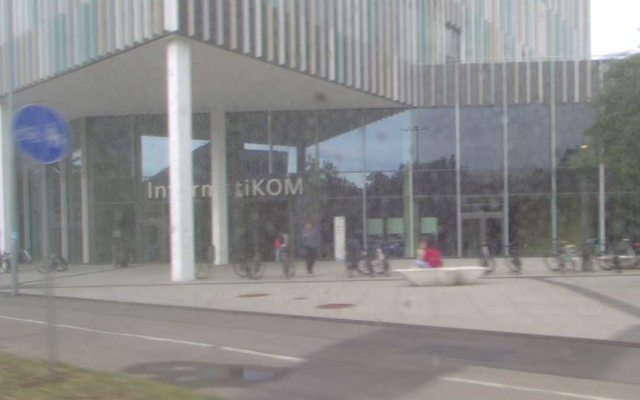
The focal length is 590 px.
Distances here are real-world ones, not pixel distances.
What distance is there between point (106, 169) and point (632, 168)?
70.0m

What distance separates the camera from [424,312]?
33.6 feet

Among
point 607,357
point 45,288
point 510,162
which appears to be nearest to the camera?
point 607,357

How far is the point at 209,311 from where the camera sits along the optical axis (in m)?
12.0

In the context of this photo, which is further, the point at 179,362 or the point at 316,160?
the point at 316,160

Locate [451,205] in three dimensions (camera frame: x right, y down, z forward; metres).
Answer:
(7.01, 0.25, 30.88)

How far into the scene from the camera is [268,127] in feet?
120

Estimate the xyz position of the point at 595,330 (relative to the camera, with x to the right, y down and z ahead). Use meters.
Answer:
(3.82, 1.73, 7.68)

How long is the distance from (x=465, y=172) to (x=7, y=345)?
25160 millimetres

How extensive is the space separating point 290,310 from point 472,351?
205 inches

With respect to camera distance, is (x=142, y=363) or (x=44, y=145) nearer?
(x=44, y=145)

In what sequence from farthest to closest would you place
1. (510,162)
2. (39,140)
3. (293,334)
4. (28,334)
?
(510,162), (28,334), (293,334), (39,140)

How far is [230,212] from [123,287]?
1490 cm

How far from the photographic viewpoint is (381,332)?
331 inches

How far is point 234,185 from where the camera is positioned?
111 ft

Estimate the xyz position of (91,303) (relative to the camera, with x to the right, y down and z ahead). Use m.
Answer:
(-5.37, 2.39, 14.51)

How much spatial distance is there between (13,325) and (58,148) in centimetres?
617

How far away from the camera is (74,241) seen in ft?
118

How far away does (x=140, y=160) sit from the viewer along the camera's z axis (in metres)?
33.9

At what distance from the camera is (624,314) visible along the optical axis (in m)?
8.92

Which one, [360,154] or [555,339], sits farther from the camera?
[360,154]

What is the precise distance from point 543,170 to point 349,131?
12.8 m

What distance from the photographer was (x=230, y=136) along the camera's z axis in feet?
112
